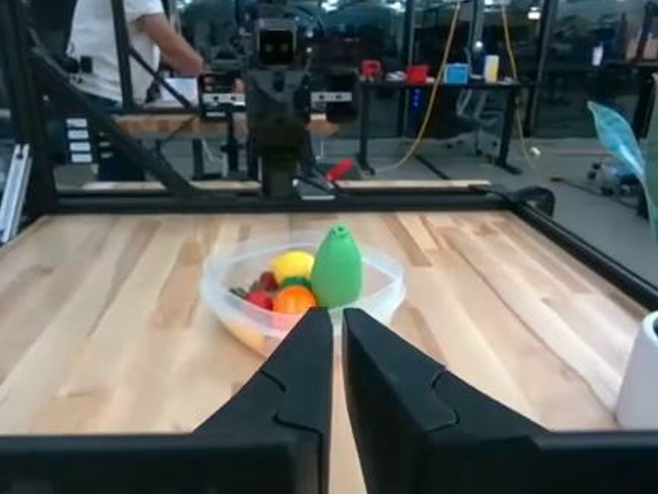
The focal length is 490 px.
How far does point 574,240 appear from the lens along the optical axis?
64.4 cm

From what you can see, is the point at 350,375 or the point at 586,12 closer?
the point at 350,375

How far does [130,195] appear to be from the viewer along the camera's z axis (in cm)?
77.5

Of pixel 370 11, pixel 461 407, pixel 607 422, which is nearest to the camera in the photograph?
pixel 461 407

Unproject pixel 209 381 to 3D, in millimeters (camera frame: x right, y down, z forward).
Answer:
(-94, 104, 379)

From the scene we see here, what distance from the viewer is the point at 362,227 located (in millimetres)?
713

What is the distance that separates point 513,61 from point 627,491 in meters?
4.844

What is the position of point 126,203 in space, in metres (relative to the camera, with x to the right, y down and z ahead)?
(-0.311, -0.067, 0.735)

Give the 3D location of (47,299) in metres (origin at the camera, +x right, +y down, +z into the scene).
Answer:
(-0.286, 0.054, 0.483)

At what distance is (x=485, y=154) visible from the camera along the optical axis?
4.618 metres

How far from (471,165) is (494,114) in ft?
1.821

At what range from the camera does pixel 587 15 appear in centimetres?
424.2

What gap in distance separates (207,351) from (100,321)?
0.389ft

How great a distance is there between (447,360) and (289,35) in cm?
39.2

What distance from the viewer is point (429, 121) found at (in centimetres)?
451.5

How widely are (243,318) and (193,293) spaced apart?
5.28 inches

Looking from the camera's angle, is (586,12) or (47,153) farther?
(586,12)

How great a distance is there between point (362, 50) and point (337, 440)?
439.7cm

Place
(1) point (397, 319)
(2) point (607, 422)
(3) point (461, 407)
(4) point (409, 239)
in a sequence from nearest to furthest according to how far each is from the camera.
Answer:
1. (3) point (461, 407)
2. (2) point (607, 422)
3. (1) point (397, 319)
4. (4) point (409, 239)

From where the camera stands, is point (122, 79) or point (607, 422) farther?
point (122, 79)

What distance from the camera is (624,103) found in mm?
4396

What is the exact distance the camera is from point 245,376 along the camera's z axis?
1.262ft

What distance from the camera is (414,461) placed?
0.064 m
